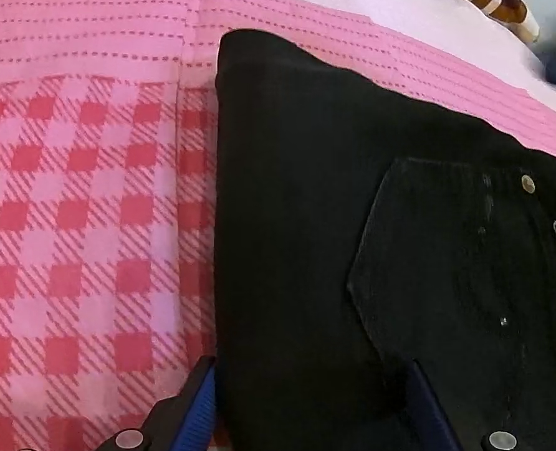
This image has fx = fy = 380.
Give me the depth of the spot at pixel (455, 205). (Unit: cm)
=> Roughly 15.0 cm
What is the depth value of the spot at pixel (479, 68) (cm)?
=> Roughly 34.6 cm
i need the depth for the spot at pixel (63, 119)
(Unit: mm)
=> Roughly 147 mm
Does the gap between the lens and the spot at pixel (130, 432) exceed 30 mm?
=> Yep
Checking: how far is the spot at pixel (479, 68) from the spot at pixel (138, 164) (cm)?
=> Roughly 36.2 cm
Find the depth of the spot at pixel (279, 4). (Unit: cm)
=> Roughly 25.4 cm
